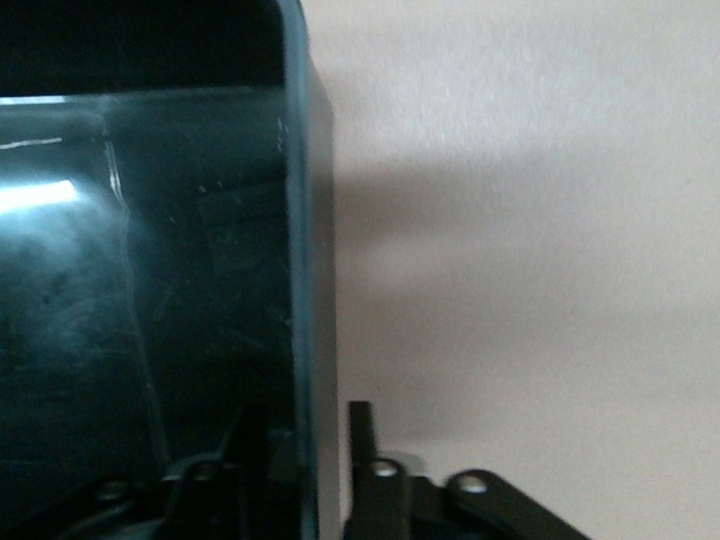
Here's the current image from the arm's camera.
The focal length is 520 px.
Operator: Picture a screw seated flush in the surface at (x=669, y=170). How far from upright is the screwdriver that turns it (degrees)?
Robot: 0 deg.
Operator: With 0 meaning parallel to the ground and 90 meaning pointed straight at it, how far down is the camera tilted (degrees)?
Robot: 76 deg.
